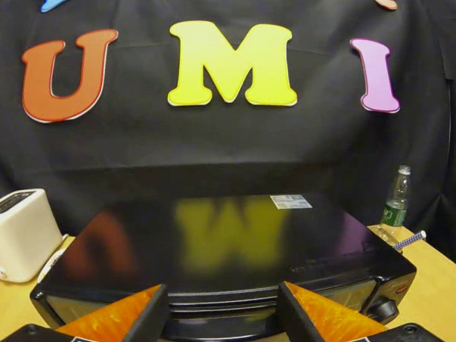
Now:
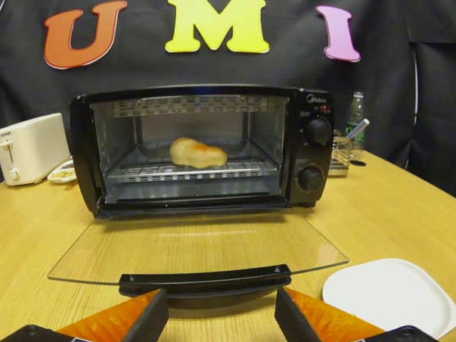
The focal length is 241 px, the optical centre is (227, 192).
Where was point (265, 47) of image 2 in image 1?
[292, 97]
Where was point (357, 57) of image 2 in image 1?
[396, 107]
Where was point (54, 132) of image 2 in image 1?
[38, 221]
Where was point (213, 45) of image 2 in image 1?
[228, 96]
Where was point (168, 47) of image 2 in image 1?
[171, 98]
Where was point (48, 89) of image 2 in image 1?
[31, 148]
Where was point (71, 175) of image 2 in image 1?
hidden
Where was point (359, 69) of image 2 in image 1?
[395, 120]
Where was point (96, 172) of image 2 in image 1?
out of view
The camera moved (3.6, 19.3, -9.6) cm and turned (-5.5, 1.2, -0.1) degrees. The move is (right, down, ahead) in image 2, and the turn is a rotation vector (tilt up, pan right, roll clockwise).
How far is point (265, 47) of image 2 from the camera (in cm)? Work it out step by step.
Same point in image 1: (292, 97)
Lens distortion: too large to triangulate
Depth by eye ≈ 62.2 cm
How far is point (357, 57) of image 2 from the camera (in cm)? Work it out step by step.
Same point in image 1: (396, 107)
Lens distortion: too large to triangulate
Depth by eye ≈ 64.3 cm
